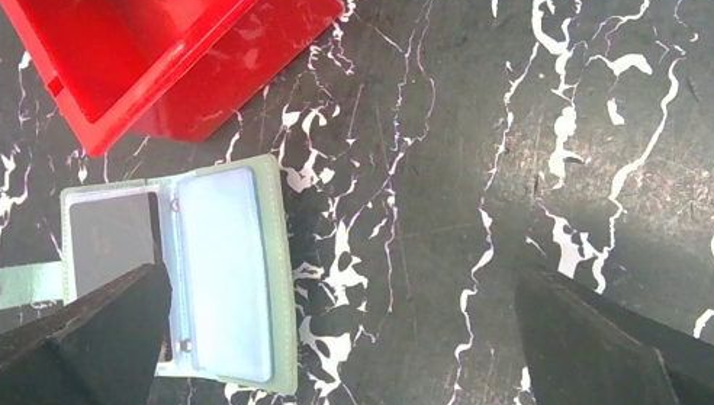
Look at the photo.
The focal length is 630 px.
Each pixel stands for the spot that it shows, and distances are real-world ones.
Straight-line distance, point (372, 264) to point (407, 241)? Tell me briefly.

Roughly 0.020 metres.

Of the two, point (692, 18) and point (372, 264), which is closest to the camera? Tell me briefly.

The nearer one is point (692, 18).

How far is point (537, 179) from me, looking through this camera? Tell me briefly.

It's about 0.268 metres away.

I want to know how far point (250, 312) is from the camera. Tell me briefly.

That's 0.274 metres.

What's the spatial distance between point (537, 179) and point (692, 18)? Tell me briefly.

approx 0.087 metres

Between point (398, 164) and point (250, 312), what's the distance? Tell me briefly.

Around 0.094 metres, point to point.

